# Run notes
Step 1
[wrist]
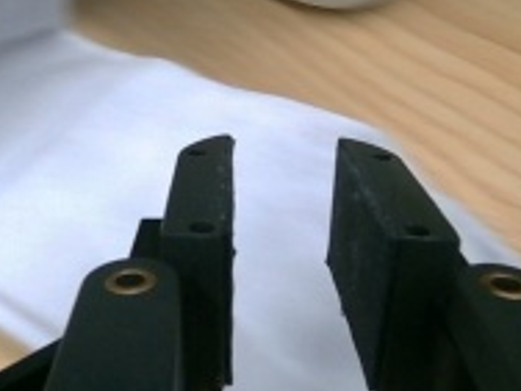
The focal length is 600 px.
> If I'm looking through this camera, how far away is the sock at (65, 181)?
0.164 m
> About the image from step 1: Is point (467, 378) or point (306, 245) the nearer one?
point (467, 378)
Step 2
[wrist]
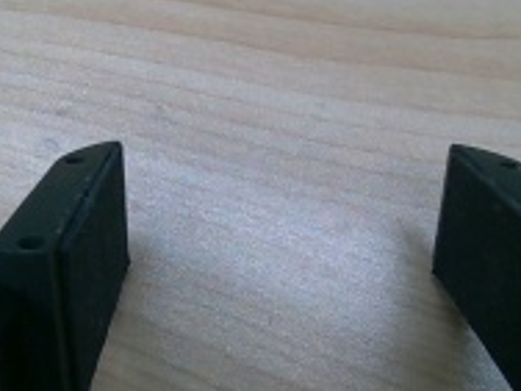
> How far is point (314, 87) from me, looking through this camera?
0.129 m
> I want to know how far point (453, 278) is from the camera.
0.097 m
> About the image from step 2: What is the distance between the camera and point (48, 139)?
0.120 m
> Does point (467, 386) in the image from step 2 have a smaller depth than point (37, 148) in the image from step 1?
yep
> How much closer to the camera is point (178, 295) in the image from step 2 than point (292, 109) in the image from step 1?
0.067 m
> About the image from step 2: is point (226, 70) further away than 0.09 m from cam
yep
